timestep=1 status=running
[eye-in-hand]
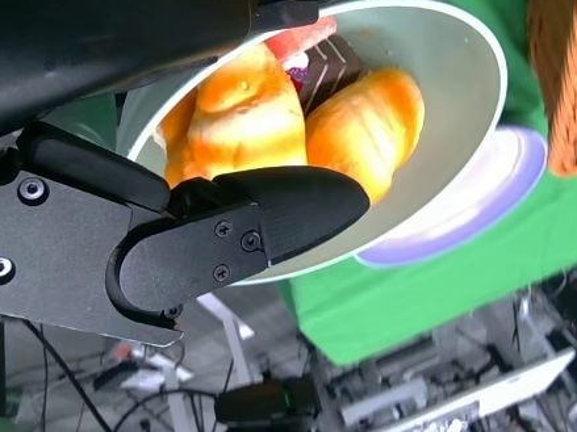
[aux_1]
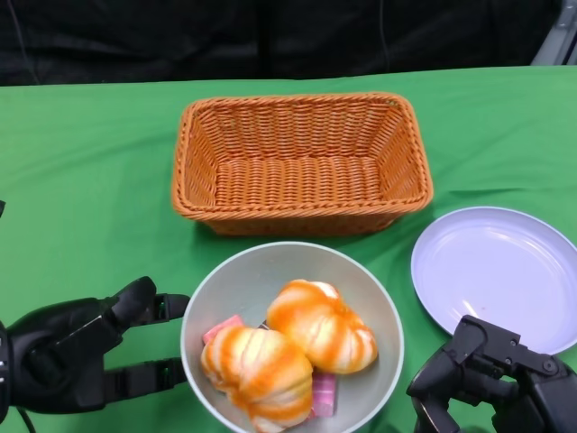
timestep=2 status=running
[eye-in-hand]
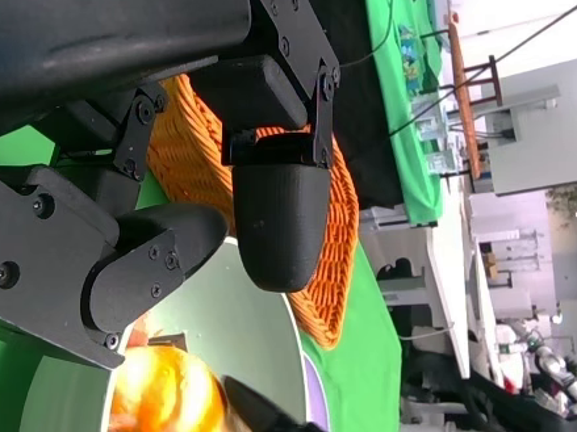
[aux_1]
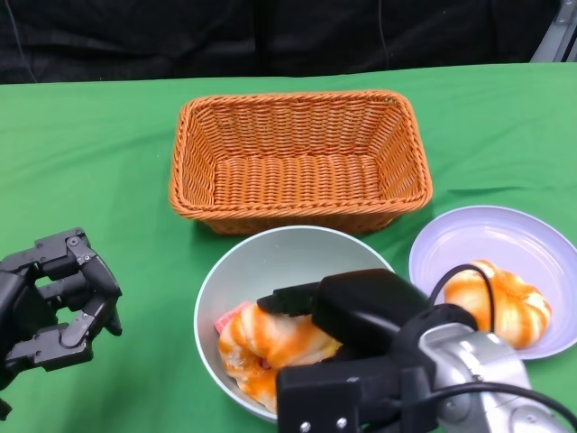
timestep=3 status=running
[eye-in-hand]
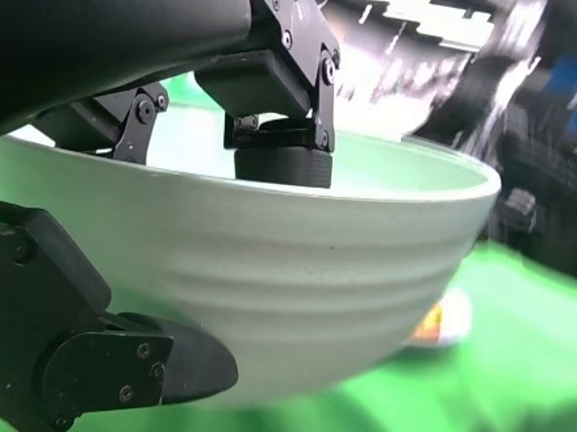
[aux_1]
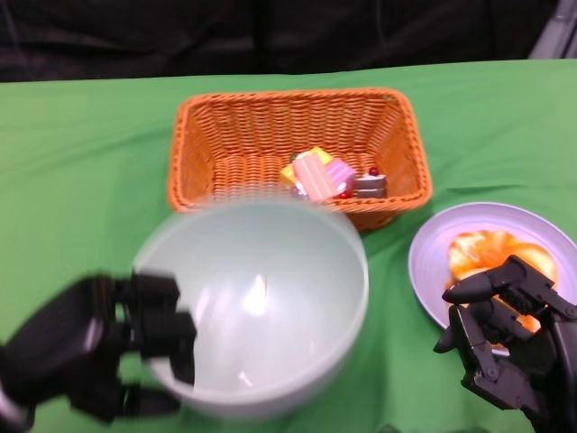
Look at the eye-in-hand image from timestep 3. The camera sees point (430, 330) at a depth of 17.6 in.
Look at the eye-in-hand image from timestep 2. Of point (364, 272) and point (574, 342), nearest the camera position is point (364, 272).
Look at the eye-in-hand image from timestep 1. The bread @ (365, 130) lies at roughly 10.1 in from the camera.
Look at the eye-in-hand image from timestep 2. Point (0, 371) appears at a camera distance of 10.0 in.
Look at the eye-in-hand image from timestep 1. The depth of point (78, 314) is 4.2 in.
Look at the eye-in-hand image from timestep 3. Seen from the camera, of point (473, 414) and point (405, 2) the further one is point (405, 2).
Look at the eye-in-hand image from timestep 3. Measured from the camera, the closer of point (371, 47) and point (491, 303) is point (491, 303).
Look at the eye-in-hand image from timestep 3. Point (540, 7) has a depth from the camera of 207.5 in.
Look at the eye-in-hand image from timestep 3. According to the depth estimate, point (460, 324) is 17.9 in from the camera.
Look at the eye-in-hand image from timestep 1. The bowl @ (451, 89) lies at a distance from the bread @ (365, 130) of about 2.7 in.
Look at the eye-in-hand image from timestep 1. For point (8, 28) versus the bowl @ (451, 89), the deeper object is the bowl @ (451, 89).
